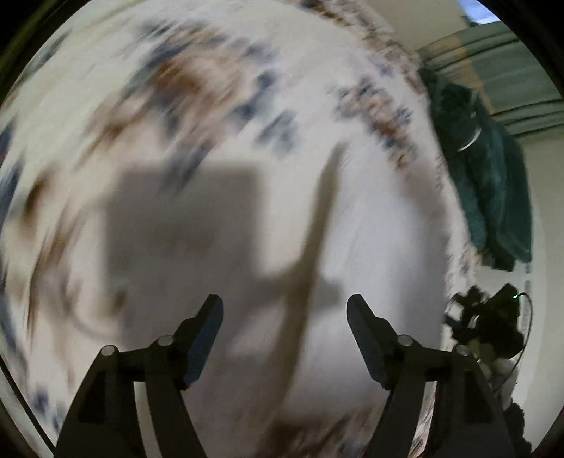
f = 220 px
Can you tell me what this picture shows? A wide-angle view past an open two-fingered gripper shows a pale, rumpled piece of fabric lying on a flower-patterned cloth, with something dark green and more robotic hardware off to the right.
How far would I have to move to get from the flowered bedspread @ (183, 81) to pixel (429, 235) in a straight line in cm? 48.8
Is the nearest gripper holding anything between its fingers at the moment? No, its fingers are spread open and don't appear to be gripping anything.
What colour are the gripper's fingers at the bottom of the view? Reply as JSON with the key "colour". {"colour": "black"}
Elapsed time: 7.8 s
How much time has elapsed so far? 7.8 seconds
